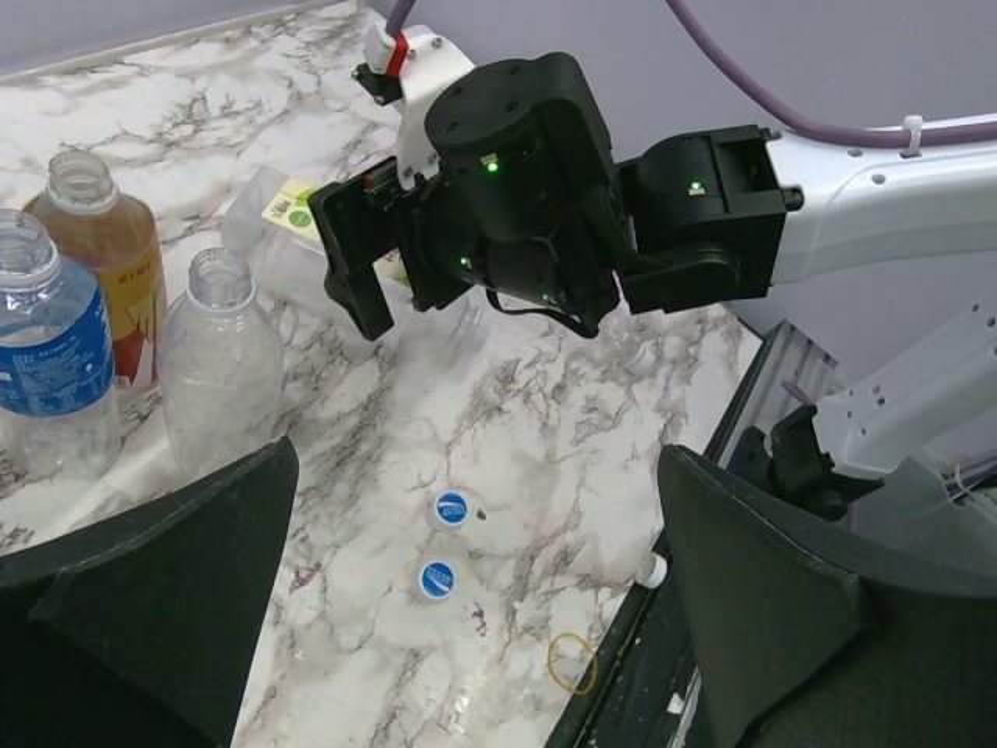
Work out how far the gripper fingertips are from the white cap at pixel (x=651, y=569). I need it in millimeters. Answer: I estimate 437 mm.
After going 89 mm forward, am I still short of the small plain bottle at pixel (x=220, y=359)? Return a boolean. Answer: true
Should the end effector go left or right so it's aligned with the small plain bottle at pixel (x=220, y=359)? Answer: Looks like left.
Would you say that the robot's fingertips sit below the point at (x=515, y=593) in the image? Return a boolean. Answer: False.
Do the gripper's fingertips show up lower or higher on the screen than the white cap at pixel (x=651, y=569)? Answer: In the photo, the gripper's fingertips appear higher than the white cap at pixel (x=651, y=569).
